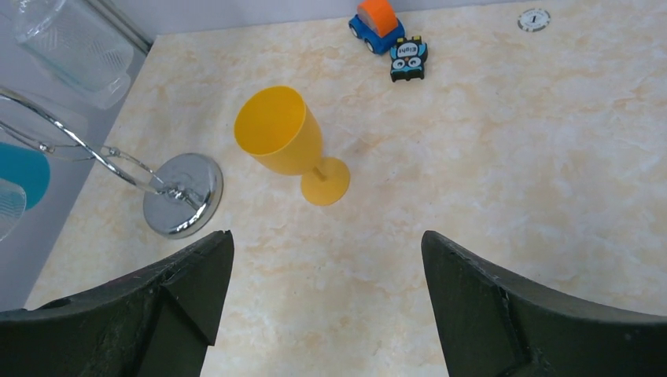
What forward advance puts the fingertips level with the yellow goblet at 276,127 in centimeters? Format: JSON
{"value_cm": 23.0}
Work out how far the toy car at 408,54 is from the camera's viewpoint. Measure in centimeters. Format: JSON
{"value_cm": 50.4}
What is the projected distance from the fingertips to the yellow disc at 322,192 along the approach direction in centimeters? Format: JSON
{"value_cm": 23.0}
